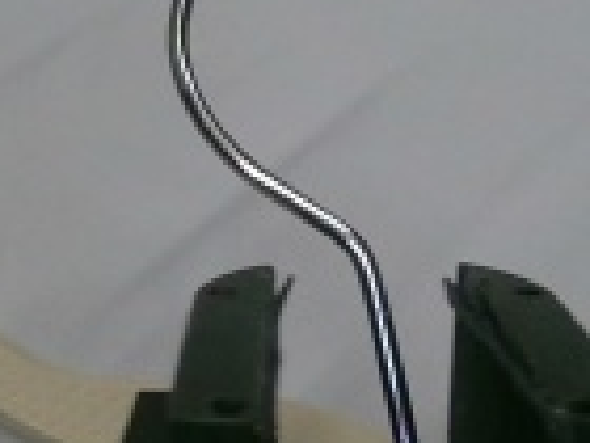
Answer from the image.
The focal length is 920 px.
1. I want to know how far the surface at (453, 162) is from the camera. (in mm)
164 mm.
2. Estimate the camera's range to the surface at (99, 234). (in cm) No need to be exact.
15 cm.
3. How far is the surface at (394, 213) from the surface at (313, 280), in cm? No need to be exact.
2 cm.
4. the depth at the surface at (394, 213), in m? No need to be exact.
0.16 m.
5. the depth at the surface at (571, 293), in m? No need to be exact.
0.15 m.
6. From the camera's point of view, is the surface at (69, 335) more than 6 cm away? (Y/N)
Y.
